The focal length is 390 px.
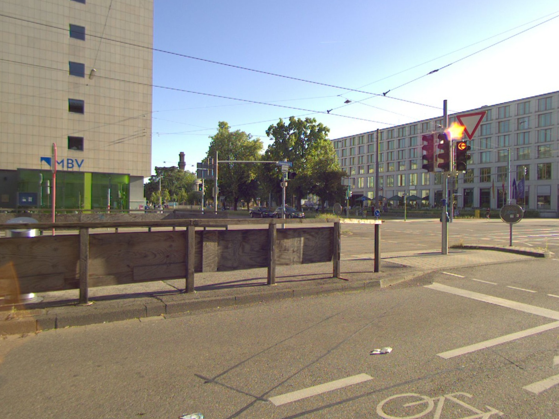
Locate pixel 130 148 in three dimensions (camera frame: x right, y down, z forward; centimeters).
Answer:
(-1476, -579, 3771)

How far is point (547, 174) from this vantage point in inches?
2956

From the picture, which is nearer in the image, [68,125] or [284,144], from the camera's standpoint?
[68,125]

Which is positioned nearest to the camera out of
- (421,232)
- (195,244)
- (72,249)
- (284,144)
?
(72,249)

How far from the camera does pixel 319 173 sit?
59021 millimetres

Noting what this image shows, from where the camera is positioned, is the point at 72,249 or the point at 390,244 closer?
the point at 72,249

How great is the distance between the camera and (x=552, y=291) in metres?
6.98

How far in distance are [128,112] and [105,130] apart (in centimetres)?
278

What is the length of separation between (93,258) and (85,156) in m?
34.7

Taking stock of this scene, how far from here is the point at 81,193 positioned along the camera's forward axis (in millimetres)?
31473

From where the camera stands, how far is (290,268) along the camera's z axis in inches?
319

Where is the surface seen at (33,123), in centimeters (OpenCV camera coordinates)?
(-2166, -724, 3337)

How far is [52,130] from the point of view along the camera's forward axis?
34164 mm

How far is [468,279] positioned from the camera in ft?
25.7

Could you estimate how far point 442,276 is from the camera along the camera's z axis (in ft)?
26.4

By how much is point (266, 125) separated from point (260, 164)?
681 cm

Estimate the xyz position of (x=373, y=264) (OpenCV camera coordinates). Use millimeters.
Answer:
(1987, 1113, 8262)

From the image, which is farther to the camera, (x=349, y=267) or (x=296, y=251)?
(x=349, y=267)

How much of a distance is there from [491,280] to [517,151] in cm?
8630

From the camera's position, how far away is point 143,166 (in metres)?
38.4

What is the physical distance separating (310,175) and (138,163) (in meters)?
29.8

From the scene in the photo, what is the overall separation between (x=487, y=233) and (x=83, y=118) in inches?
1340

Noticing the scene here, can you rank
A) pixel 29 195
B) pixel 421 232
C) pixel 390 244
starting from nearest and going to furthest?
pixel 390 244
pixel 421 232
pixel 29 195
